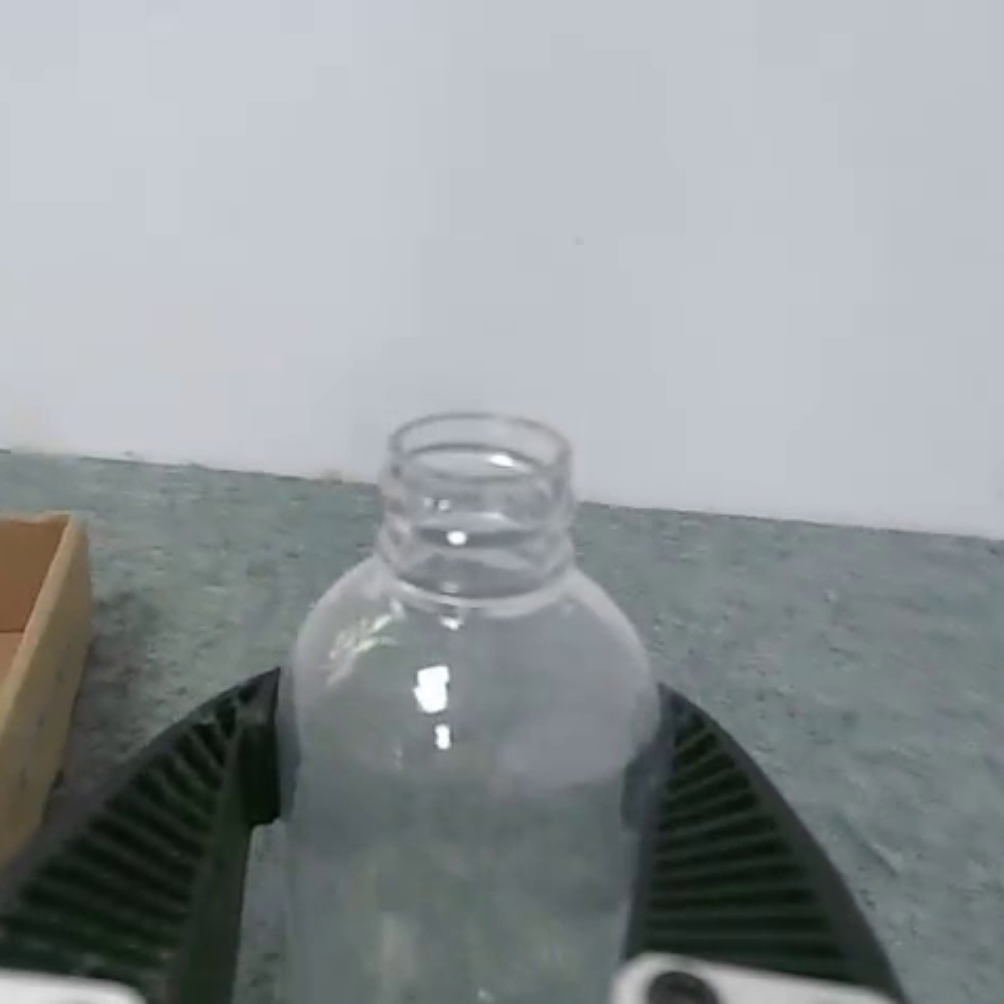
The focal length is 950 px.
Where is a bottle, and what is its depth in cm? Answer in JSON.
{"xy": [473, 758], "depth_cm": 10.4}
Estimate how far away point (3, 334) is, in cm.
45.9
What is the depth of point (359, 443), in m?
0.477
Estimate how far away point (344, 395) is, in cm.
46.5
